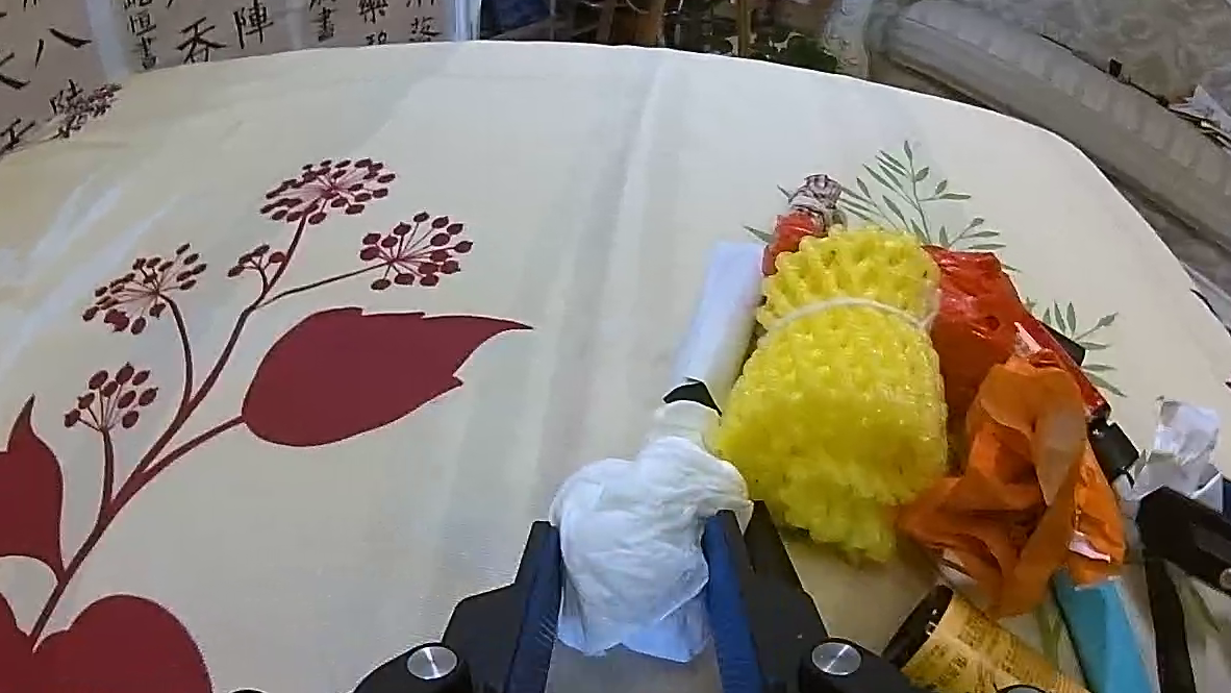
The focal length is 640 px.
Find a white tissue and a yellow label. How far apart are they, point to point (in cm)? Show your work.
White tissue: at (631, 517), depth ≈ 11.2 cm
Yellow label: at (966, 658), depth ≈ 10.6 cm
Offset in the image plane ≈ 7.3 cm
Depth offset = 11.2 − 10.6 = 0.6 cm
Straight-line distance = √(offset in the image plane² + depth offset²) = √(7.3² + 0.6²) = 7.3 cm
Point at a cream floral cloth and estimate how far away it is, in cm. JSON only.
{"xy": [249, 371], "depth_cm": 16.7}
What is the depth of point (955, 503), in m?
0.116
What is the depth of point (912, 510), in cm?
12.3
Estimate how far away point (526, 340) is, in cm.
18.5
